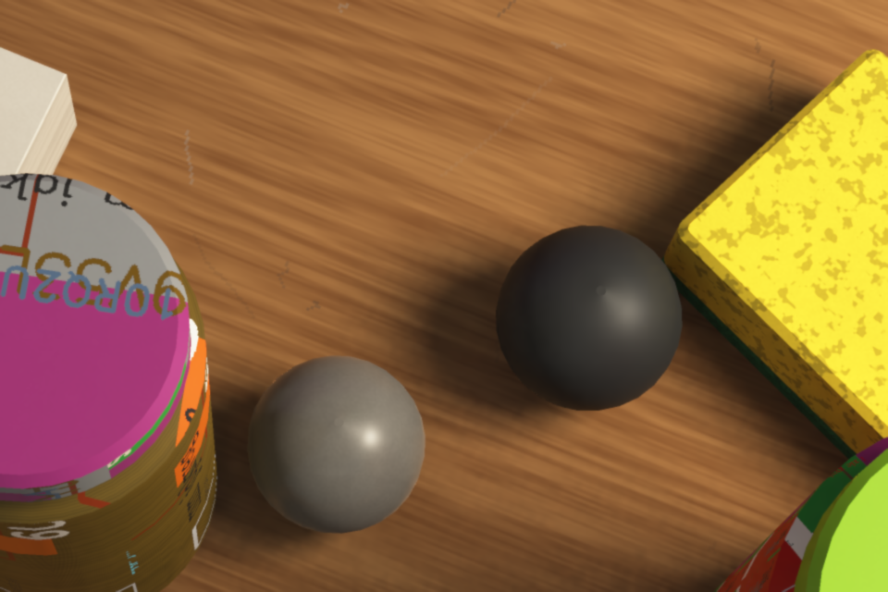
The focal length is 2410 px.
Prompt: What's the range from the camera to the ball near [588, 318]?
Response: about 53.4 cm

Prompt: Tell me the distance between the camera and the spot at [359, 36].
Response: about 59.6 cm

Prompt: How far is the spot at [859, 339] from where the picture was taken?
Response: about 54.9 cm

Prompt: Depth estimate for the spot at [872, 362], please.
Response: about 54.8 cm

Prompt: How far does the camera sit from the spot at [208, 299]?
Response: about 57.3 cm

Prompt: Need depth of the spot at [593, 141] from the camera.
Response: about 59.2 cm

Prompt: So how far away from us is the spot at [685, 89] in this picture?
Response: about 59.8 cm

